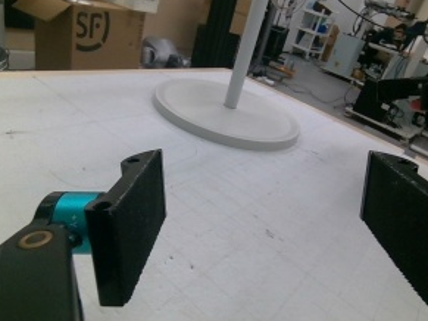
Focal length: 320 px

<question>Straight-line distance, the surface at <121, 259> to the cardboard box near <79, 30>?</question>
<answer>1791 millimeters</answer>
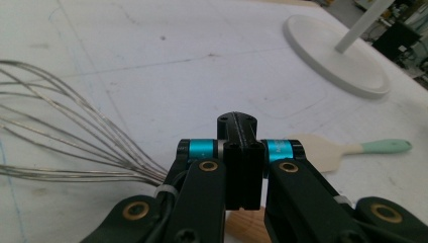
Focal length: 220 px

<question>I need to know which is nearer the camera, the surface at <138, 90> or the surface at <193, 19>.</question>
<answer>The surface at <138, 90></answer>
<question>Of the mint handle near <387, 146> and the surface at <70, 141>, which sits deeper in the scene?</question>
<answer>The mint handle near <387, 146></answer>
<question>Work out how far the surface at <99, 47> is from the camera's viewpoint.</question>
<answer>190 millimeters</answer>
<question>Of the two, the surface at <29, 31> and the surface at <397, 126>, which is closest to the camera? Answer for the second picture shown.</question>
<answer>The surface at <29, 31></answer>
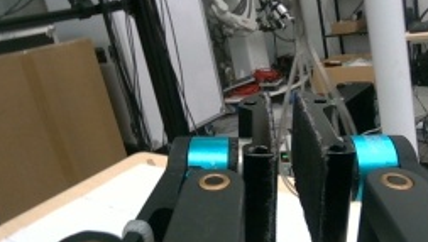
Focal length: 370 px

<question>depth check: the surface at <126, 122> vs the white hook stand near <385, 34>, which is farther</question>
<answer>The surface at <126, 122></answer>
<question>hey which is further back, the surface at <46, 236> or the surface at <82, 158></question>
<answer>The surface at <82, 158></answer>
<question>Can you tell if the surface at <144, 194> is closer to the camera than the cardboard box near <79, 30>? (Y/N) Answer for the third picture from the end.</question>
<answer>Y</answer>
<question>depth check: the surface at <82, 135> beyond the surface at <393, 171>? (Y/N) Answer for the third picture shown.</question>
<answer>Y</answer>
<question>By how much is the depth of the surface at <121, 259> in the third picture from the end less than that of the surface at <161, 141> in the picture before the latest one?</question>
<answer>86 millimeters</answer>
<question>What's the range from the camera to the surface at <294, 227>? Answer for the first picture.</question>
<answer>263 millimeters</answer>
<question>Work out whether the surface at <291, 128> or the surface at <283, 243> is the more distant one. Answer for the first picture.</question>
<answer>The surface at <291, 128></answer>
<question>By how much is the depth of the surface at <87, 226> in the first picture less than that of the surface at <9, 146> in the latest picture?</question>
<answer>1829 millimeters</answer>
